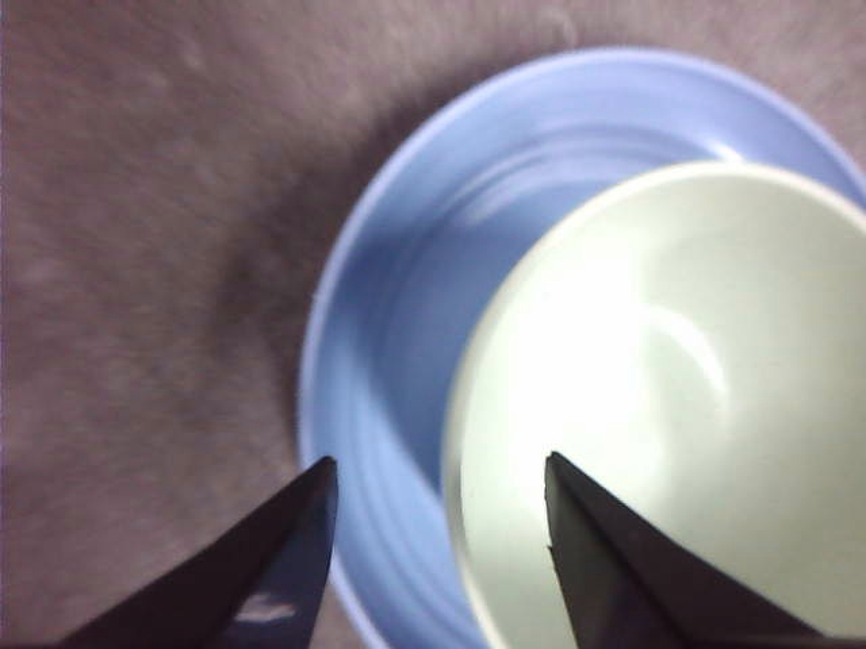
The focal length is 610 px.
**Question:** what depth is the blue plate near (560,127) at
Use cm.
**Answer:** about 17.9 cm

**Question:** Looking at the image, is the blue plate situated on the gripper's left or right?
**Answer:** right

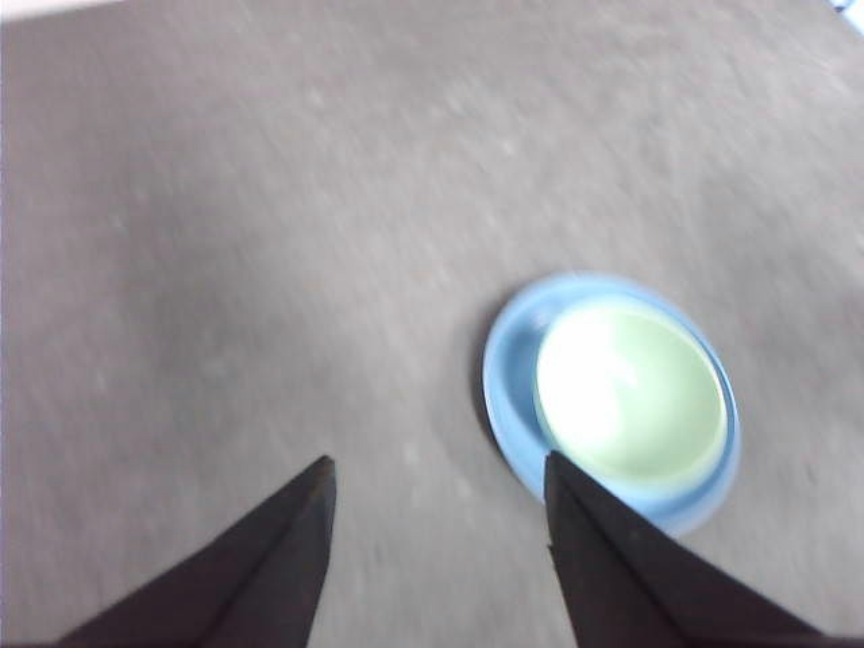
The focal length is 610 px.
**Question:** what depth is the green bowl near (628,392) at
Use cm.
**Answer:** about 47.8 cm

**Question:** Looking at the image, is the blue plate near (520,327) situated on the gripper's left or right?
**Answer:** right

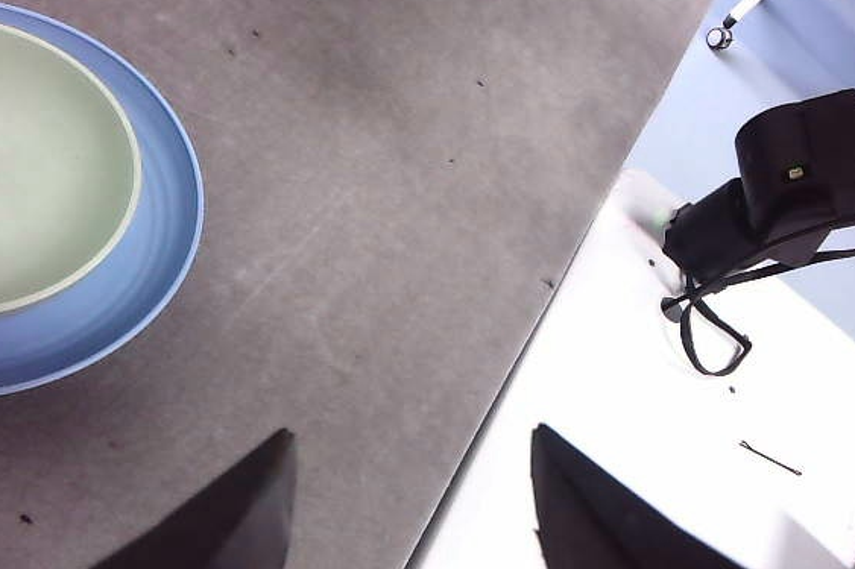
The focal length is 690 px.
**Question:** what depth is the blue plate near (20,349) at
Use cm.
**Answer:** about 28.8 cm

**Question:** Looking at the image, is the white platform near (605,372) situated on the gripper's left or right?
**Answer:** right

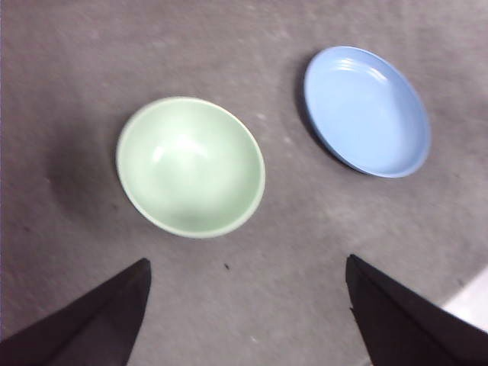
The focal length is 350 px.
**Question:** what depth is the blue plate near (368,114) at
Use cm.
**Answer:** about 49.8 cm

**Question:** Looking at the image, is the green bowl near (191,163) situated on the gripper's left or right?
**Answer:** left

